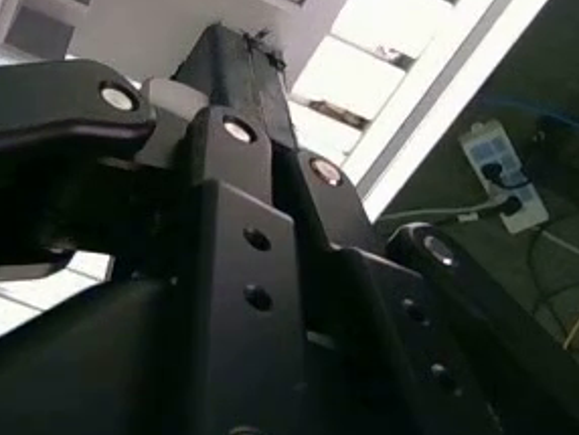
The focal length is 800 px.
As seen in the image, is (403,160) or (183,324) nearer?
(183,324)

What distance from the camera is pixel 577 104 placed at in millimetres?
1376

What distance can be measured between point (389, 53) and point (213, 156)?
0.987 ft

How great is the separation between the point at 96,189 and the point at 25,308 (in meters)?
0.401

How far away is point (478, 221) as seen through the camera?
1529 mm

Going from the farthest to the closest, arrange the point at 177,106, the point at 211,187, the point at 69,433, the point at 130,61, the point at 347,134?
the point at 347,134 > the point at 130,61 > the point at 177,106 > the point at 211,187 > the point at 69,433

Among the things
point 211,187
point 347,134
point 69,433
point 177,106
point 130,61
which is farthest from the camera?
point 347,134

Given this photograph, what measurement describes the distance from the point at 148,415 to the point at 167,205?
0.128 ft

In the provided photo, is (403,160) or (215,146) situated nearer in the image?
(215,146)

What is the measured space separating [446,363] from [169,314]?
0.031m

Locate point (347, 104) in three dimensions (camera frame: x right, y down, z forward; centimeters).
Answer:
(2.8, -5.7, 40.8)

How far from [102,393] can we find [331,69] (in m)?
0.336

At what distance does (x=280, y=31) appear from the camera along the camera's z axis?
1.215 ft

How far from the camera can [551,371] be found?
11.1 cm

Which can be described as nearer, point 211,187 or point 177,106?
point 211,187

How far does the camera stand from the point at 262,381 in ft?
0.248

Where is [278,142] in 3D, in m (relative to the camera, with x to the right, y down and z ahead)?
(-0.002, -0.012, 0.131)

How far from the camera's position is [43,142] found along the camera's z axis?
0.096m

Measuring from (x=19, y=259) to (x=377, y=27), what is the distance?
30.5cm

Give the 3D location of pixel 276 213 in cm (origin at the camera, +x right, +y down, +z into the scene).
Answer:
(-0.2, -0.1, 10.3)

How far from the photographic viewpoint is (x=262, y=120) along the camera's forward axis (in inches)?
5.37

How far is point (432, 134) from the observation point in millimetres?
421

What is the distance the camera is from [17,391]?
0.068 metres
